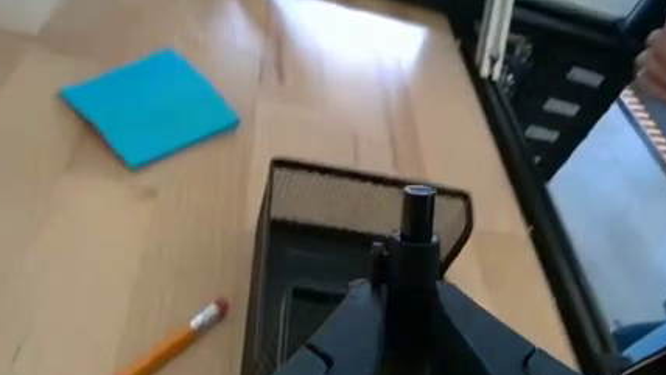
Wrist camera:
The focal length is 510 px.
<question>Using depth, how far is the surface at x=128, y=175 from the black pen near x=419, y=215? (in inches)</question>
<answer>8.7 inches</answer>
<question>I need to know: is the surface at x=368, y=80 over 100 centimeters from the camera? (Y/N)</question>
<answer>N</answer>
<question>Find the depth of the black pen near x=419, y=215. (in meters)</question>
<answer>0.100 meters</answer>
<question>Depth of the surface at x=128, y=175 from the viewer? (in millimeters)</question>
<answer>278 millimeters</answer>
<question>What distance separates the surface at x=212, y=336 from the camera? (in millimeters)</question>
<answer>226 millimeters</answer>
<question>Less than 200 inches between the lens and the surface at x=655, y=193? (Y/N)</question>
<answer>Y</answer>
